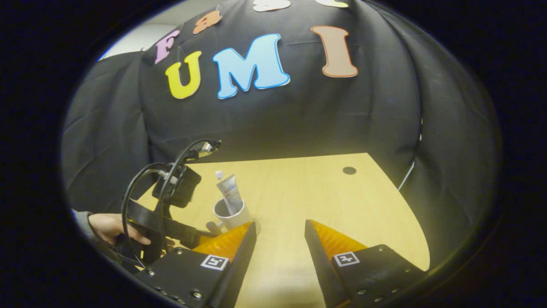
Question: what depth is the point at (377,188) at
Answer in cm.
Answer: Approximately 38.9 cm.

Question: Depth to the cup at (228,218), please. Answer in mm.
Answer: Approximately 272 mm.

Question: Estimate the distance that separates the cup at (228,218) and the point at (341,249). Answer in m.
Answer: About 0.256 m, straight-line.

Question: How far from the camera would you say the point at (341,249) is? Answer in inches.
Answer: Approximately 3.0 in.

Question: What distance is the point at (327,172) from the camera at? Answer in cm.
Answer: 53.4 cm from the camera.

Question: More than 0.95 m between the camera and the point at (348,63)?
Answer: nope

